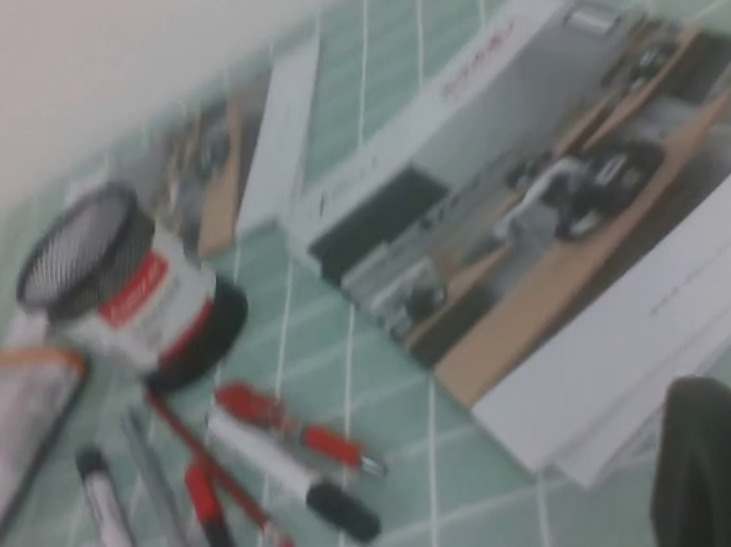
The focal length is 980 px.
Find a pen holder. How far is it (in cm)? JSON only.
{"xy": [114, 279], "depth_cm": 52.8}
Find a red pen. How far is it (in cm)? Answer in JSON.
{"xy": [250, 406], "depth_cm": 50.8}
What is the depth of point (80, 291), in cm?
52.3
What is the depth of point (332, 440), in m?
0.459
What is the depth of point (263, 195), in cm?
66.1
